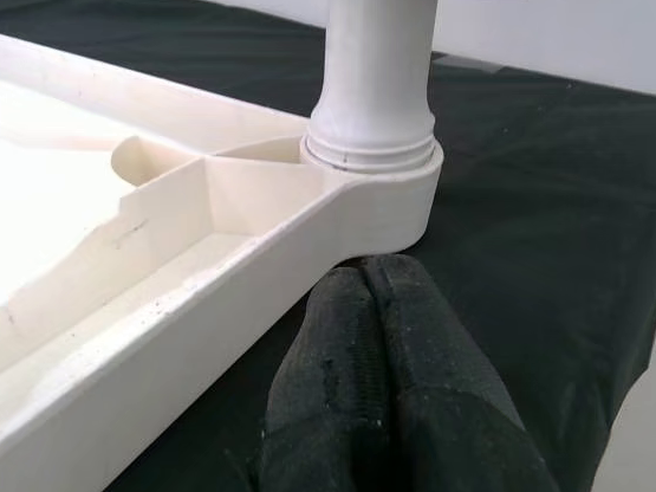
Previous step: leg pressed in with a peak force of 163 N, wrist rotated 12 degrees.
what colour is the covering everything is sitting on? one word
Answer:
Black
What's the distance from my viewpoint to the spot at pixel (599, 104)?
Answer:
Looks like 43.4 cm.
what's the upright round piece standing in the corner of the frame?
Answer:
A white plastic leg
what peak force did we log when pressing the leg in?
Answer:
The peak force was 163 N.
How far off is the corner socket located at (374, 160) from whoever took this picture?
Answer:
Depth: 20.1 cm.
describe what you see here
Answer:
A gripper's dark fingertips are close to the corner of a white plastic frame with a leg standing in it, all on a dark covering.
